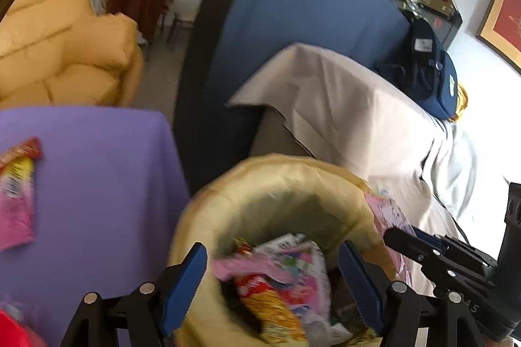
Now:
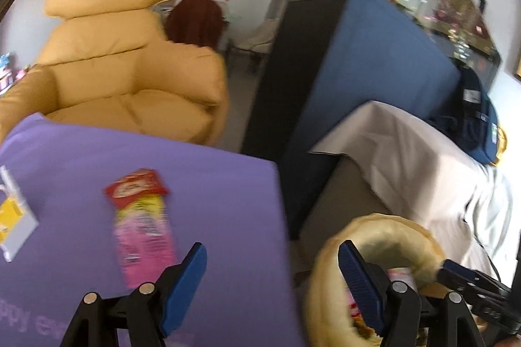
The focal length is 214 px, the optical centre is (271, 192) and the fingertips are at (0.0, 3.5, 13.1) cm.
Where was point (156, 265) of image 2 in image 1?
[12, 227]
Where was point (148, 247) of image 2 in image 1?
[7, 210]
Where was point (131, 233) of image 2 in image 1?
out of view
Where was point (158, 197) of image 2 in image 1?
[29, 161]
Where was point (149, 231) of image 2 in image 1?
[10, 194]
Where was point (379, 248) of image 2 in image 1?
[287, 203]
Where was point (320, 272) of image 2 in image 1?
[182, 232]
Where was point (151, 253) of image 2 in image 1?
[8, 215]
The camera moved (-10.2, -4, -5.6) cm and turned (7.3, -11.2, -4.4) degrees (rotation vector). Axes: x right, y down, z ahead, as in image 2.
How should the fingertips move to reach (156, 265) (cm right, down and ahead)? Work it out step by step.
Same point in image 1: (12, 227)
Lens distortion: too large to triangulate
Estimated depth ~ 15.6 cm
Right of the camera ~ -9.8 cm
Down from the camera ~ 6.2 cm
From the fingertips = (right, down, depth) - fingertips = (-9.8, 6.2, 15.6) - (0.0, 3.5, 13.1) = (-9.8, 2.7, 2.5) cm
Between the fingers? no
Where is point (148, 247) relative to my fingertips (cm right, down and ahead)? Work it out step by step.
Same point in image 1: (7, 210)
Lens distortion: too large to triangulate
Estimated depth ~ 16.1 cm
Right of the camera ~ -10.8 cm
Down from the camera ~ 4.9 cm
From the fingertips = (right, down, depth) - fingertips = (-10.8, 4.9, 16.1) - (0.0, 3.5, 13.1) = (-10.8, 1.4, 3.0) cm
Between the fingers? no
